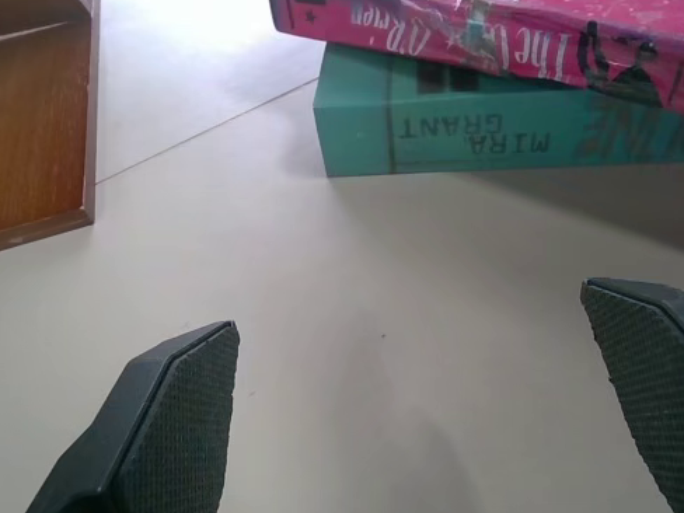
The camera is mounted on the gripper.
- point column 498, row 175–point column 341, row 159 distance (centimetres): 6
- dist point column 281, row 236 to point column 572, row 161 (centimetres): 11
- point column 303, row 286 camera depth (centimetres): 18
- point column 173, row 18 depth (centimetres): 32
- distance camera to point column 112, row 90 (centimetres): 28
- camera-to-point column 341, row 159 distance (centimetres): 22
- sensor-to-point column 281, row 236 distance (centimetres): 20
